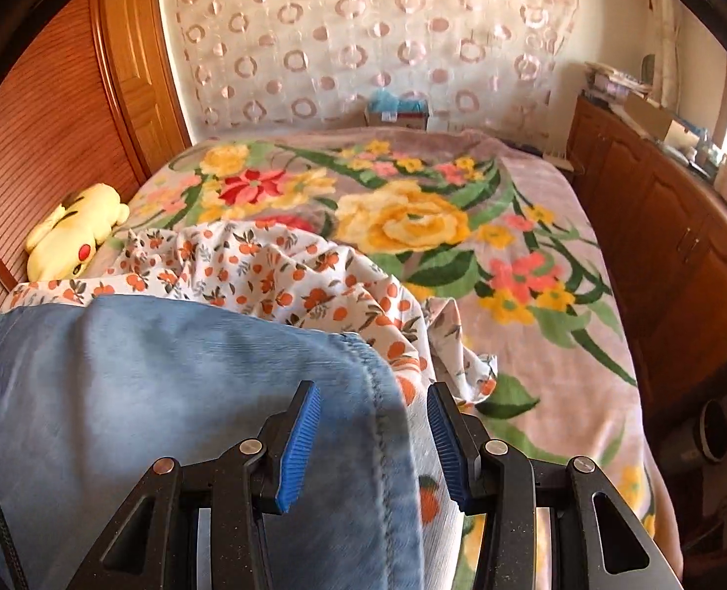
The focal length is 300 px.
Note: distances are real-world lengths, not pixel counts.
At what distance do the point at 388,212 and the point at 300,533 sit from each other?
69.0 cm

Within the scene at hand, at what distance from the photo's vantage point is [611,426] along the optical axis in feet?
1.129

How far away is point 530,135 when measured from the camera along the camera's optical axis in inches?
53.64

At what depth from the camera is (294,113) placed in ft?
5.248

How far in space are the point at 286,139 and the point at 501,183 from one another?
30.86 inches

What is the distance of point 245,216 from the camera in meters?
0.740

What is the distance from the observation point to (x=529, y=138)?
1372 millimetres

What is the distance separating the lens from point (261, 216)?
2.395 ft

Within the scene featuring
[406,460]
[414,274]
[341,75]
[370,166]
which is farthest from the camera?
[341,75]

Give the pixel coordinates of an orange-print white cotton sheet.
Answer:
(278, 269)

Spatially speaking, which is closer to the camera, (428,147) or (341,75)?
(428,147)

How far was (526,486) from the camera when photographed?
57mm

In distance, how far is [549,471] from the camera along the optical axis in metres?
0.066

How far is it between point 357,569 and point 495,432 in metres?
0.366

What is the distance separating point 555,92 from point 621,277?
3.321ft

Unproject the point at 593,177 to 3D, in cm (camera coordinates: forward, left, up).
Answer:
(111.0, -109.3, 59.1)

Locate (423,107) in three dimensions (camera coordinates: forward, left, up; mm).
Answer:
(1380, -302, 976)

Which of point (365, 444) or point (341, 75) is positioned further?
point (341, 75)
